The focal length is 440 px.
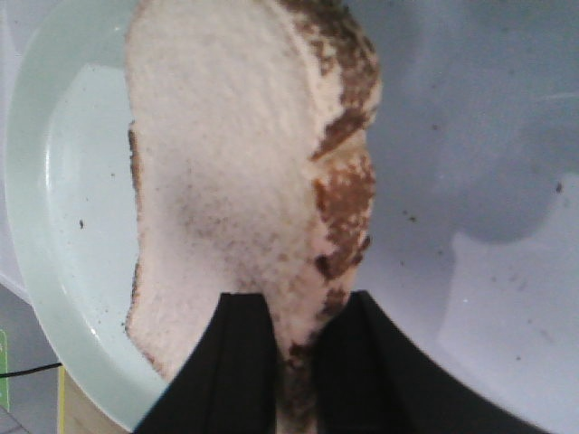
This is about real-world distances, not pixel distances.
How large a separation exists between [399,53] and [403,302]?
0.074m

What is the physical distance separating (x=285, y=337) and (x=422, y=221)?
0.191 feet

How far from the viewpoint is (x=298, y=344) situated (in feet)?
0.307

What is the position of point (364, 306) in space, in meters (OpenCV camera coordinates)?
(0.017, 0.021, 0.095)

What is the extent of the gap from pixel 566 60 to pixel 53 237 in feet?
0.774

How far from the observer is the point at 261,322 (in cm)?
9.2

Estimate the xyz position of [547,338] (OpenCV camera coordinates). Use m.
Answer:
(0.068, 0.034, 0.117)

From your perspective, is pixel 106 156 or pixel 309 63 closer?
pixel 309 63

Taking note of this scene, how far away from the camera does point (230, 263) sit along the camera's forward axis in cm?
11.6

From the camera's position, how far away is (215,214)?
11.8 centimetres

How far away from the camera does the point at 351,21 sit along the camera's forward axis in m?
0.087

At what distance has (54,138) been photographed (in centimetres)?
22.4

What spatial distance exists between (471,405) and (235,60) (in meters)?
0.081

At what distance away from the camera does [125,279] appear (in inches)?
8.23

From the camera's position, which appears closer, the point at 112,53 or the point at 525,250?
the point at 525,250

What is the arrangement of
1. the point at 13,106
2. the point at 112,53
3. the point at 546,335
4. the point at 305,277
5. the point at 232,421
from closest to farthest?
1. the point at 232,421
2. the point at 305,277
3. the point at 546,335
4. the point at 112,53
5. the point at 13,106

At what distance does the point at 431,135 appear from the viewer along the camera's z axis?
126 millimetres

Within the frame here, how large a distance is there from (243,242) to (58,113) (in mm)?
158

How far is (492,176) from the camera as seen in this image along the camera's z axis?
0.389ft

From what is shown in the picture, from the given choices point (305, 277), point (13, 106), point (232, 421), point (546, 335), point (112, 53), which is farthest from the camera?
point (13, 106)

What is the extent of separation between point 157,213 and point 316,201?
7.6 cm

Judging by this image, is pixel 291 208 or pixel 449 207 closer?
pixel 291 208

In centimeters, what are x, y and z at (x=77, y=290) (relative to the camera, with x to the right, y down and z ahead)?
(-10.9, 4.4, 23.3)
